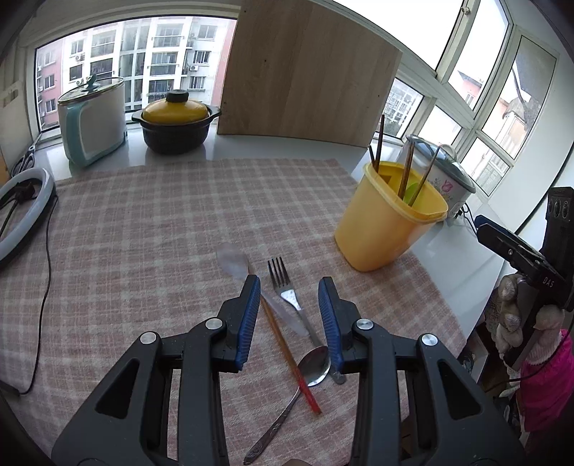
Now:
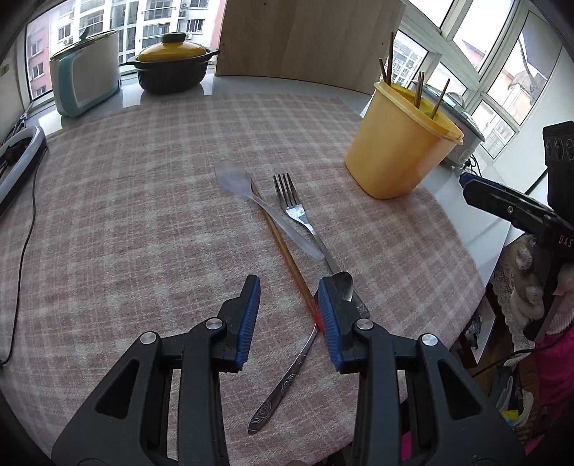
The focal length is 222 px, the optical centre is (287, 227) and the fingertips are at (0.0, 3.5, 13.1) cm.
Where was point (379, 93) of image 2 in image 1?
[366, 179]
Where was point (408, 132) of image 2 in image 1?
[390, 220]
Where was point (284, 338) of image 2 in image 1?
[273, 396]
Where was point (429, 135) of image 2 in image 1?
[409, 222]
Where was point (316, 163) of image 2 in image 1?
[307, 241]
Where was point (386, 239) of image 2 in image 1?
[367, 311]
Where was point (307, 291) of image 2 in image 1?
[293, 361]
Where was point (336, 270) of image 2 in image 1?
[318, 344]
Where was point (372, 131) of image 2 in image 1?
[359, 215]
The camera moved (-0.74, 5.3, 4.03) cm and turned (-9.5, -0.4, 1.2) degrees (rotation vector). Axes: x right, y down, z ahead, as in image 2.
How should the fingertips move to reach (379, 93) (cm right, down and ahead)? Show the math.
Same point in image 1: (366, 179)
Lens distortion: too large to triangulate
Depth by eye ≈ 21.2 cm
Right of the camera ≈ 10.9 cm
Down from the camera ≈ -16.0 cm
From the fingertips = (right, down, depth) - fingertips = (10.9, -16.0, 21.2) - (0.0, 3.5, 13.1) = (10.9, -19.5, 8.1) cm
Between the fingers? no
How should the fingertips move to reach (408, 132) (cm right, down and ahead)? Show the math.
Same point in image 1: (390, 220)
Lens distortion: too large to triangulate
Depth by eye ≈ 19.9 cm
Right of the camera ≈ 13.2 cm
Down from the camera ≈ -10.3 cm
From the fingertips = (right, down, depth) - fingertips = (13.2, -10.3, 19.9) - (0.0, 3.5, 13.1) = (13.2, -13.8, 6.8) cm
Between the fingers? no
